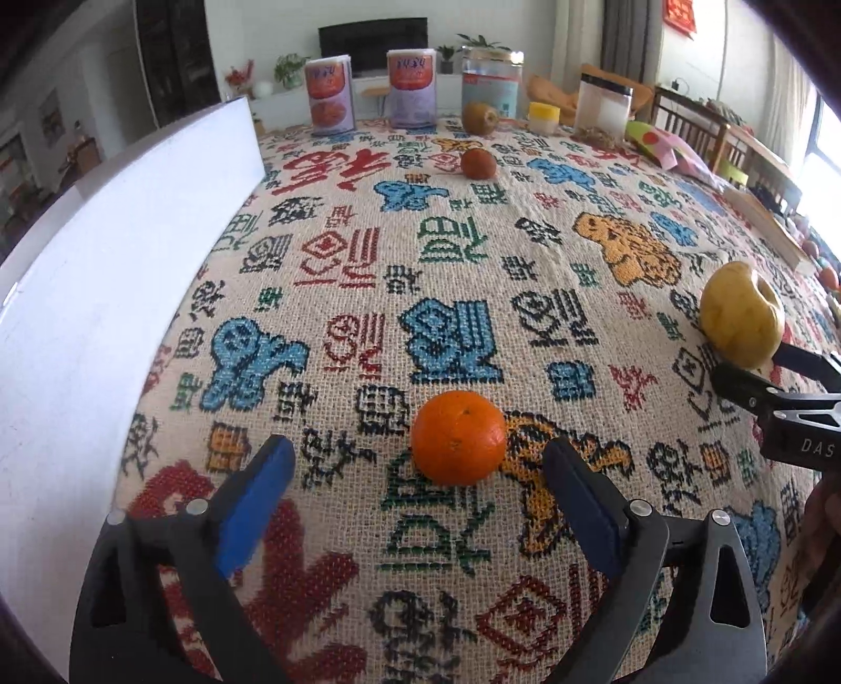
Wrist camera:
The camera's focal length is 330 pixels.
Input: Is the orange at [457, 439] too wide for a 1 cm grip?
Output: yep
Input: Quick one: is the orange at [457, 439] farther from the lens than the small yellow-lidded pot at [544, 117], or closer?
Output: closer
Input: To get to the kiwi-like brown fruit at [479, 119], which way along the depth axis does the orange at [457, 439] move, closer to the camera or farther from it?
Output: farther
